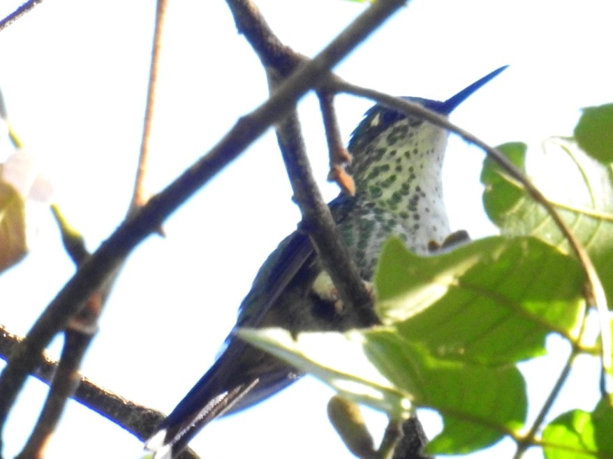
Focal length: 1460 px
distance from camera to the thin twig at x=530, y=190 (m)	0.275
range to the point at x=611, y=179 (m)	0.287
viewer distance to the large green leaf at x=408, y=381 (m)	0.271
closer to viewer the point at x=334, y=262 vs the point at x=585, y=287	point at x=585, y=287
